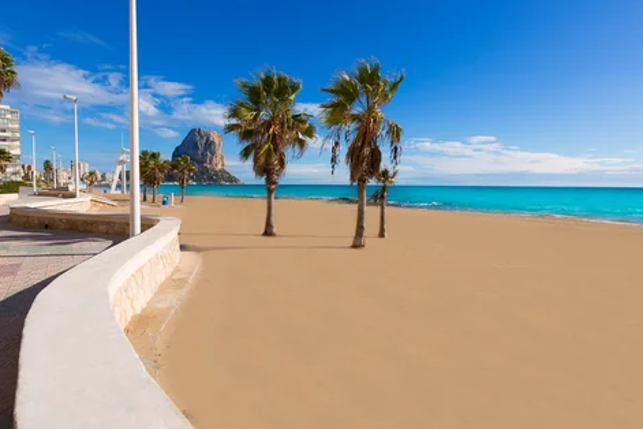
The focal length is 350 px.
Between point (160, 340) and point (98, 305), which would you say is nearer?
point (98, 305)

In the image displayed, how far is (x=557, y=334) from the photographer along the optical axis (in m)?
6.39

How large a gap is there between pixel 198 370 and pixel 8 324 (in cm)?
315

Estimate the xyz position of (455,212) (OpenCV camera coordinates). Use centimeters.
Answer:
(1864, -36, 4741)

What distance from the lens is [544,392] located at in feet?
14.9

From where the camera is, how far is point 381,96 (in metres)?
13.8

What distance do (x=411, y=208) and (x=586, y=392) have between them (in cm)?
5378

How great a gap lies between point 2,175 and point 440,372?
9133 centimetres

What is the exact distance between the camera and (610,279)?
10529mm

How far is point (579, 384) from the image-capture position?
15.6 ft

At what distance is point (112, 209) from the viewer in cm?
3333

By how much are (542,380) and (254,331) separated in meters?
4.58

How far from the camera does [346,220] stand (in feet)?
105

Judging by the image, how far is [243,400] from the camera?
435cm

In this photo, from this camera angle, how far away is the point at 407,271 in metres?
11.1

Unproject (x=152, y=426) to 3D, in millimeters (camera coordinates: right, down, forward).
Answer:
(-873, 1098, 1902)

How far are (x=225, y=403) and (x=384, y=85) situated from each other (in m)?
12.5

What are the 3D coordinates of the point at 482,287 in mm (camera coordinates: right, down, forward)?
(4369, 1958, 9268)

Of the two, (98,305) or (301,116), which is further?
(301,116)

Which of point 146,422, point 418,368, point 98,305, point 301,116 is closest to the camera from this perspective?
point 146,422

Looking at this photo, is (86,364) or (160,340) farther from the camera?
(160,340)

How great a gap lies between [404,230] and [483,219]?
15.7 meters

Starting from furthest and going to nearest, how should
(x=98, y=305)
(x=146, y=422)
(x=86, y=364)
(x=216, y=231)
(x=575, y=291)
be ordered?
(x=216, y=231), (x=575, y=291), (x=98, y=305), (x=86, y=364), (x=146, y=422)
